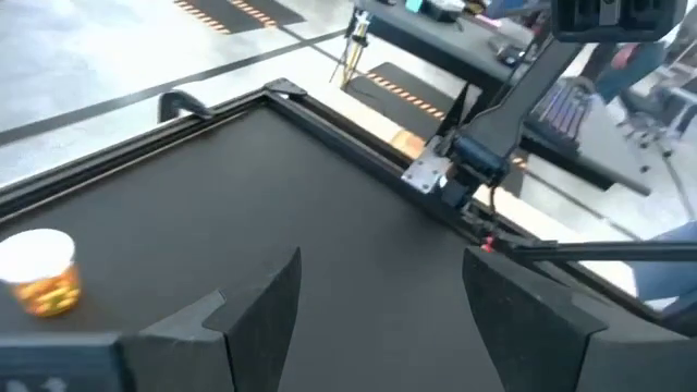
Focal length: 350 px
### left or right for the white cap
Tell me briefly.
Left, as far as I can tell.

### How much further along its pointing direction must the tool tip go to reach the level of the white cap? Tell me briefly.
5.4 inches forward.

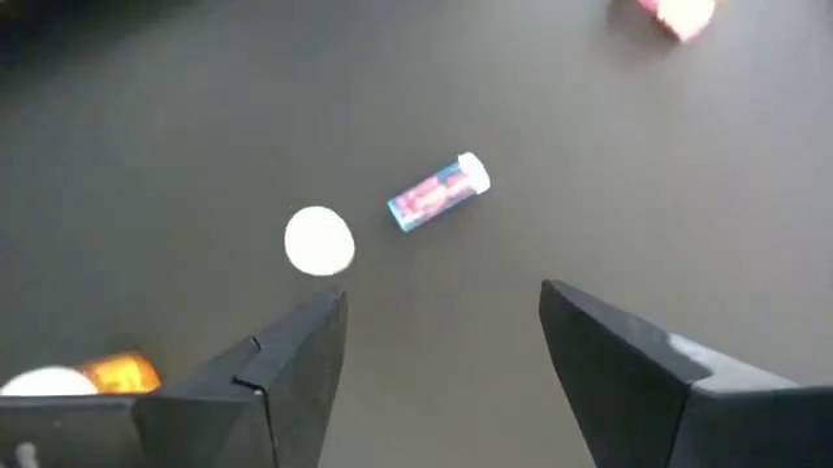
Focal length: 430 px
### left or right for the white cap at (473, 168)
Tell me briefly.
Right, as far as I can tell.

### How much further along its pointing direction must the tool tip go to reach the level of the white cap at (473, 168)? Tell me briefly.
6.6 inches forward.

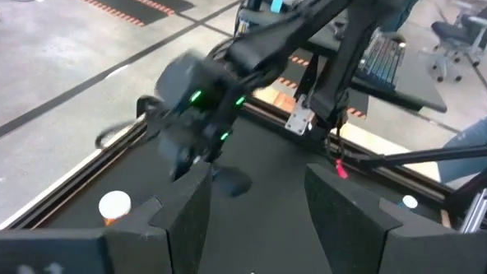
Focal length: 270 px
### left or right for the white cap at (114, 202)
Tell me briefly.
Left, as far as I can tell.

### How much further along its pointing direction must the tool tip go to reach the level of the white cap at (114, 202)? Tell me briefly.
9.8 inches forward.

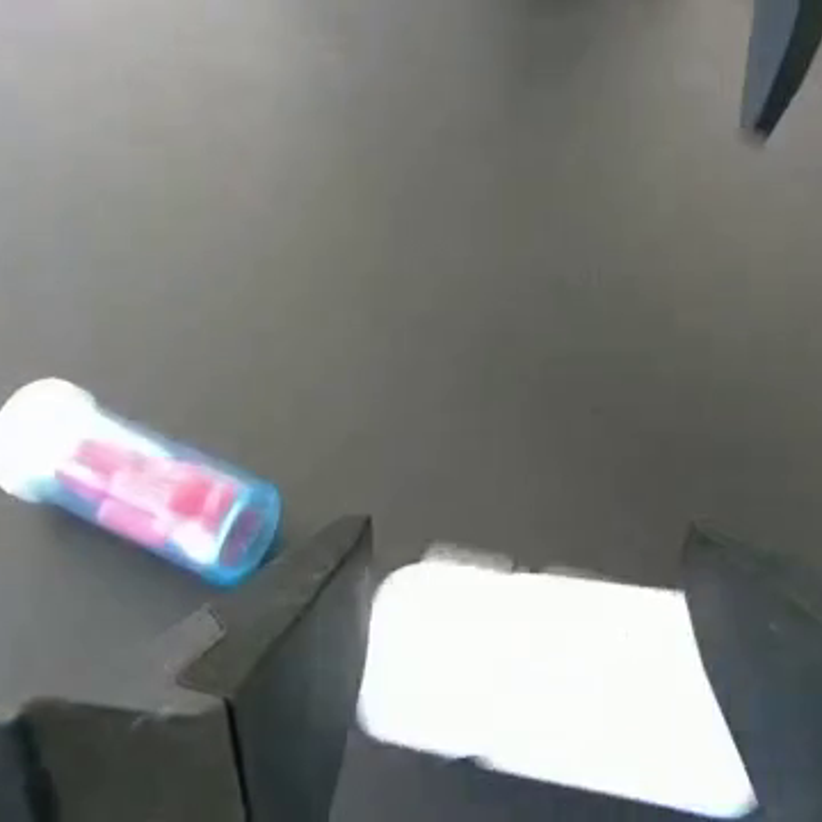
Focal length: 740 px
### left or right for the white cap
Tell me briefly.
Left, as far as I can tell.

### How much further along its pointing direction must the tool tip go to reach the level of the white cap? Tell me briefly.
2.3 inches forward.

